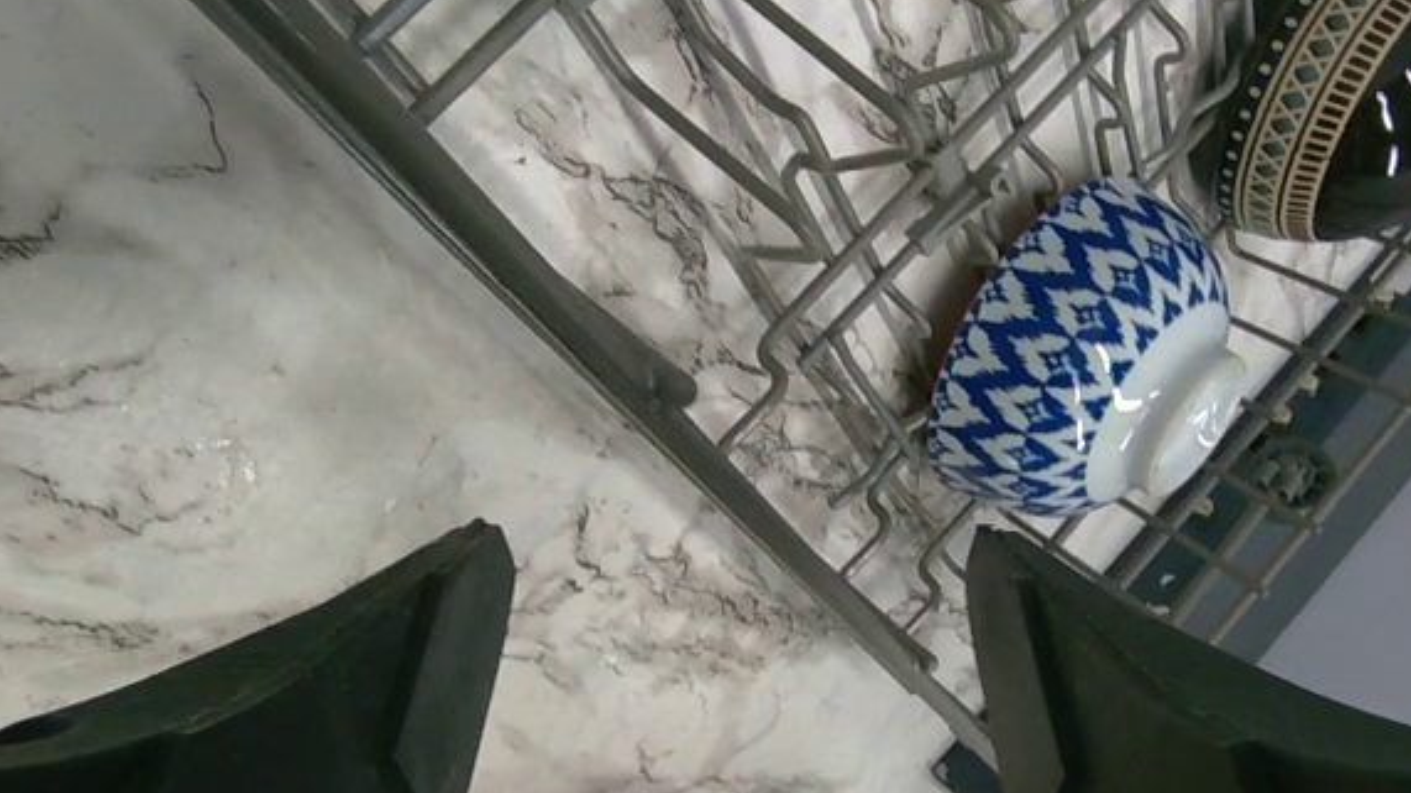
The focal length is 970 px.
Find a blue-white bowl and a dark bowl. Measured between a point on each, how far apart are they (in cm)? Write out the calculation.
Blue-white bowl: at (1093, 379), depth ≈ 26.7 cm
Dark bowl: at (1389, 82), depth ≈ 29.1 cm
Difference in the image plane ≈ 13.4 cm
Depth difference = 29.1 - 26.7 = 2.4 cm
Distance = sqrt(difference in the image plane^2 + depth difference^2) = sqrt(13.4^2 + 2.4^2) = 13.6 cm
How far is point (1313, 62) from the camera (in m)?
0.297
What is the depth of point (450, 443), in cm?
20.8
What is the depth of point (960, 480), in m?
0.308
